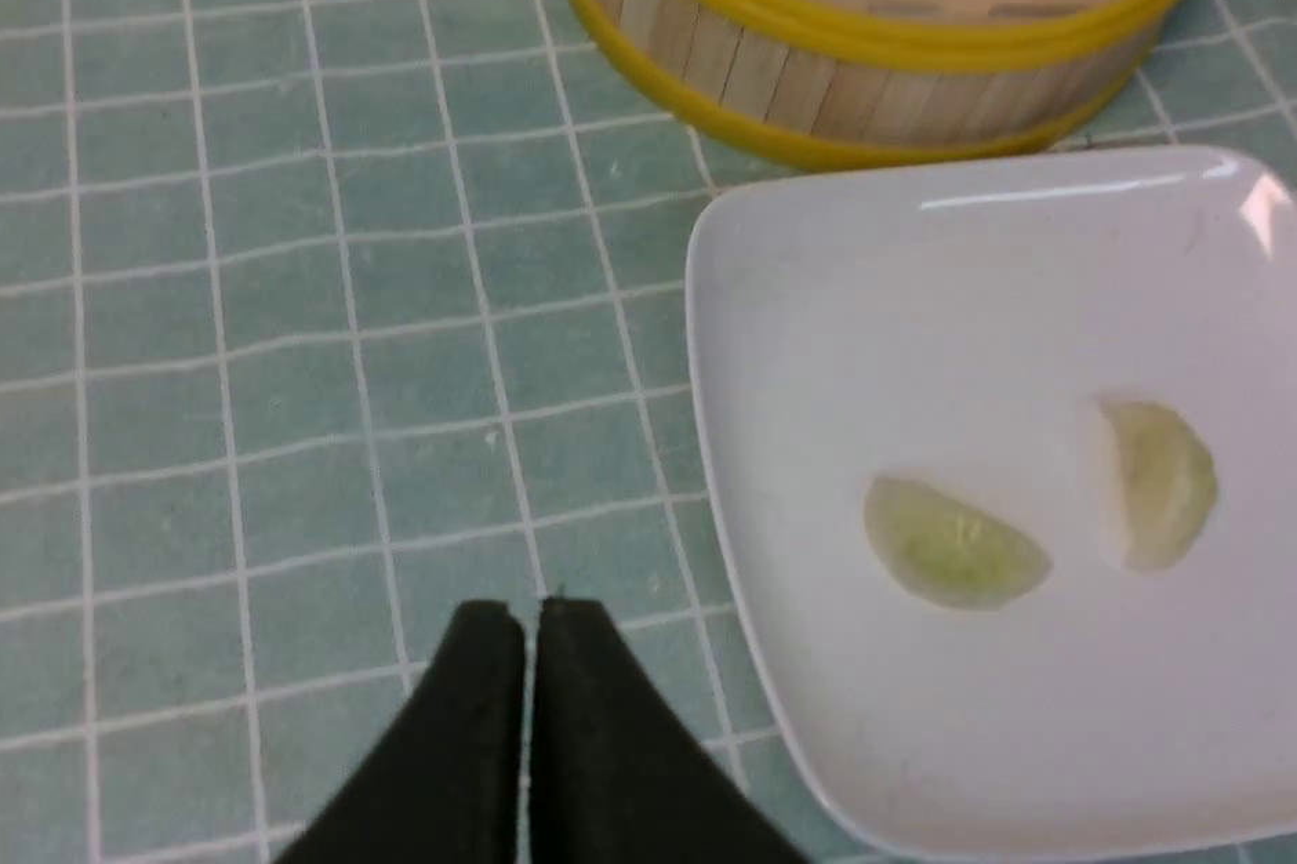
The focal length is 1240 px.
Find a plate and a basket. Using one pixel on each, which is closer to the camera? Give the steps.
Plate: at (1125, 717), depth ≈ 38.8 cm
Basket: at (922, 65), depth ≈ 43.2 cm
Compare the depths: 38.8 < 43.2
Answer: plate
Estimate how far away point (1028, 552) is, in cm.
40.4
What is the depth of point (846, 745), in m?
0.375
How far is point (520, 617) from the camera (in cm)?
37.9
